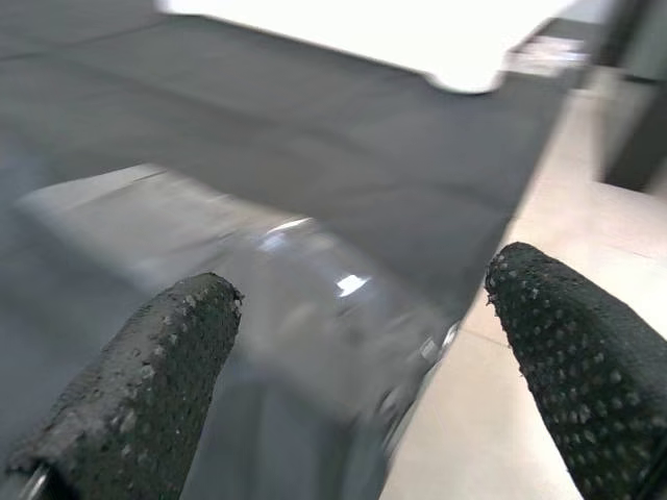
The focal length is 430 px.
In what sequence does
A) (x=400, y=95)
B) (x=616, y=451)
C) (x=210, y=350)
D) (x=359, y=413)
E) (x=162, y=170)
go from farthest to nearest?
(x=400, y=95)
(x=162, y=170)
(x=359, y=413)
(x=210, y=350)
(x=616, y=451)

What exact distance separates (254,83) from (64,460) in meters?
0.381

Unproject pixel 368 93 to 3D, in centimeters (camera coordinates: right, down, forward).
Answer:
(2.8, -14.1, 38.3)

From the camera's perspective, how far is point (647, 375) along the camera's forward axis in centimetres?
6.1

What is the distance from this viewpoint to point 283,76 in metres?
0.399

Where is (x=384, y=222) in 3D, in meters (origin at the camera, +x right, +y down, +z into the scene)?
(0.028, -0.016, 0.257)

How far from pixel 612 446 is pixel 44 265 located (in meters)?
0.241

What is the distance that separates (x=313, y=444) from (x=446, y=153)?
23.5 cm

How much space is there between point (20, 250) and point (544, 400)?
0.815 feet

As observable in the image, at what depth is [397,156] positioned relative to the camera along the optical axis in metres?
0.312

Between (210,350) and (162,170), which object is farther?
(162,170)

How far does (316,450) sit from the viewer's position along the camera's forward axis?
157 millimetres

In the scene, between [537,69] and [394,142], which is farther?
[537,69]

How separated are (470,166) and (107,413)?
295 mm

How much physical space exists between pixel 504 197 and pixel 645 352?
0.766 ft

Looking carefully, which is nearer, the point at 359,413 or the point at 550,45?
the point at 359,413

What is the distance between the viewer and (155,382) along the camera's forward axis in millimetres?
64

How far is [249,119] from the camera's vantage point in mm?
337

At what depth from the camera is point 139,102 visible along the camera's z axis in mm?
346

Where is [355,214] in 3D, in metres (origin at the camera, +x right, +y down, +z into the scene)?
(0.011, -0.022, 0.260)

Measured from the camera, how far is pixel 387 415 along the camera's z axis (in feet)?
0.553

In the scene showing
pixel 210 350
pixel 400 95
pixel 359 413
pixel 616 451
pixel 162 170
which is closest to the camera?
pixel 616 451

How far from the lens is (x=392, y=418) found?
168 mm
